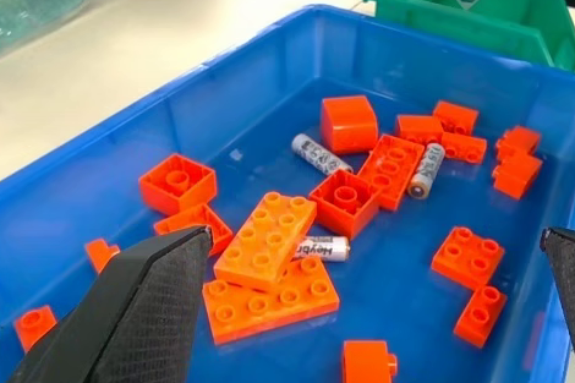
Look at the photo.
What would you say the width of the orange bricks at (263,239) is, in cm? ~2.9 cm
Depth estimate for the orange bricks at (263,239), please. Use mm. ~234 mm
